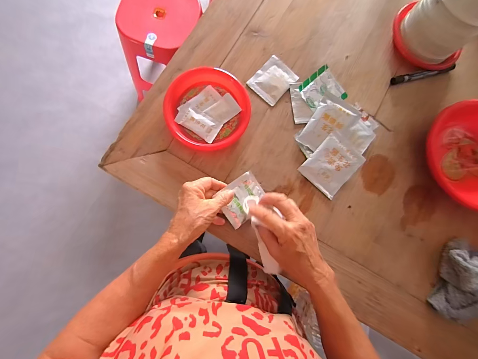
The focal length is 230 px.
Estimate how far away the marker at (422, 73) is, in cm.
44.6
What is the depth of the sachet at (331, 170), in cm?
40.4
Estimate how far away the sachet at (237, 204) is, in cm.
38.1
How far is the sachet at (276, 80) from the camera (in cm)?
42.3
